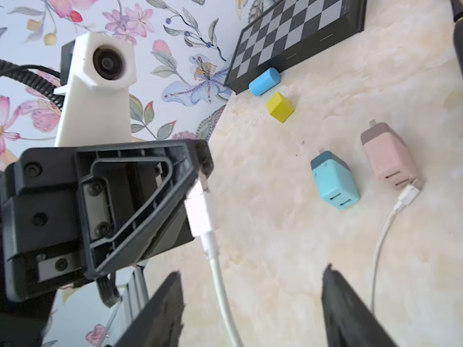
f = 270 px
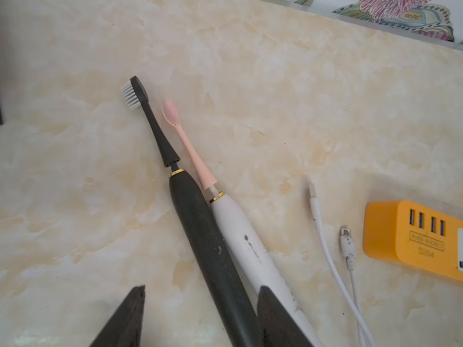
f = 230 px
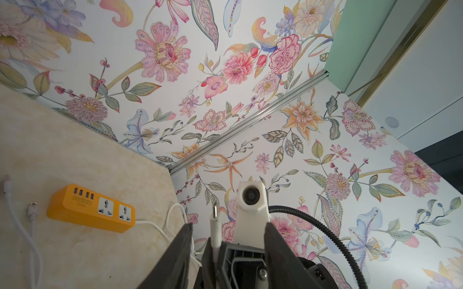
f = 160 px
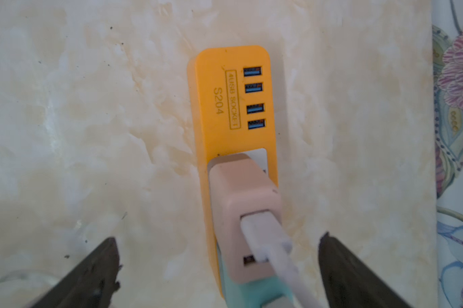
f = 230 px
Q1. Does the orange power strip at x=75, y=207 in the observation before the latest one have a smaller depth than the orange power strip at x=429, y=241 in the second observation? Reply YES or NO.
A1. NO.

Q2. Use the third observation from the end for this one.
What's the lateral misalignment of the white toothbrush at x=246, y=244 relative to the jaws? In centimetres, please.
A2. 3.2 centimetres to the right.

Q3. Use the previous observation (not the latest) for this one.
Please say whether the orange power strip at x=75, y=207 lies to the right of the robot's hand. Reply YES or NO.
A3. NO.

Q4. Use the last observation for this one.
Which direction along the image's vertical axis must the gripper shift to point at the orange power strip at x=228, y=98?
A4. Up.

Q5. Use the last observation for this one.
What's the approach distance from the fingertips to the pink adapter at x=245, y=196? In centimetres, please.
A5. 1.4 centimetres.

